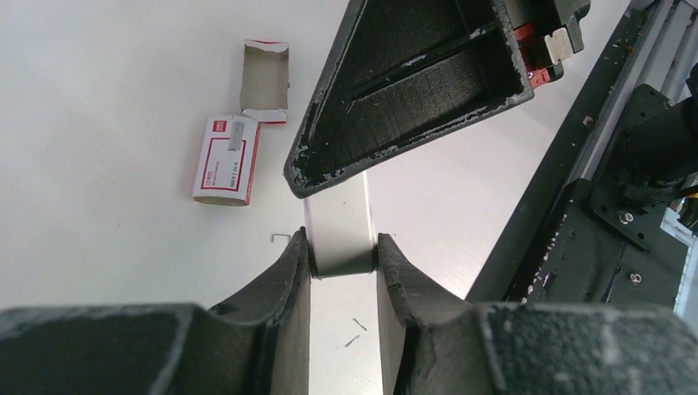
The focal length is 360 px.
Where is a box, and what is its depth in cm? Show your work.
Pixel: (231, 136)
Edges: (200, 156), (253, 164)
Apparent size = √((253 − 200)² + (164 − 156)²) = 54 px
Actual size ≈ 3.9 cm
Distance from the camera = focal length × actual size / apparent size = 360 × 3.9 / 54 = 26.0 cm
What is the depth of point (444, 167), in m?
0.315
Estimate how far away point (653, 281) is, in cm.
30.8
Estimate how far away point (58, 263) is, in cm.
22.7
